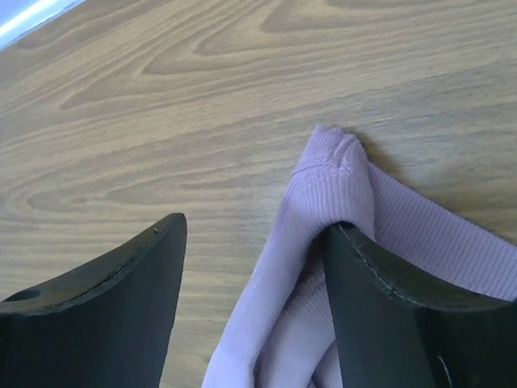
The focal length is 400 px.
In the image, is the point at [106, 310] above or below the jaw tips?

below

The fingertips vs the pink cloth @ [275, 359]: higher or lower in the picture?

higher

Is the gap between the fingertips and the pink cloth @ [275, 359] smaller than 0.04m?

no

